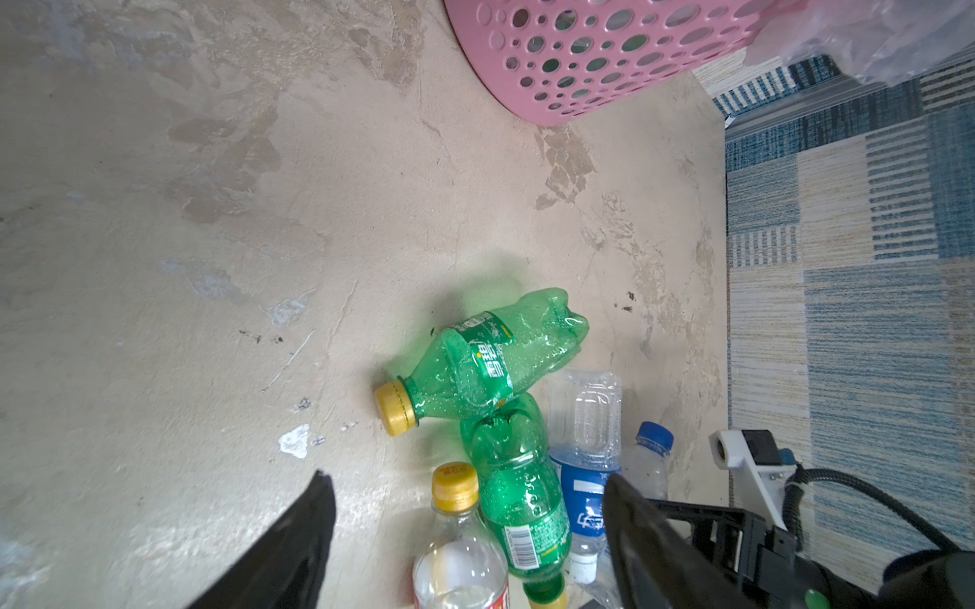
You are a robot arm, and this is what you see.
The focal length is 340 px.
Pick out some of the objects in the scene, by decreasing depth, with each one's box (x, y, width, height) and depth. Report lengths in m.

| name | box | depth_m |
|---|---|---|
| clear plastic bottle | [622, 422, 52, 77] | 0.339 |
| clear plastic bottle | [548, 369, 74, 218] | 0.286 |
| pink plastic basket | [445, 0, 326, 126] | 0.252 |
| green plastic bottle | [461, 393, 110, 215] | 0.228 |
| green plastic bottle | [374, 288, 215, 148] | 0.216 |
| clear plastic bottle | [413, 462, 95, 147] | 0.203 |

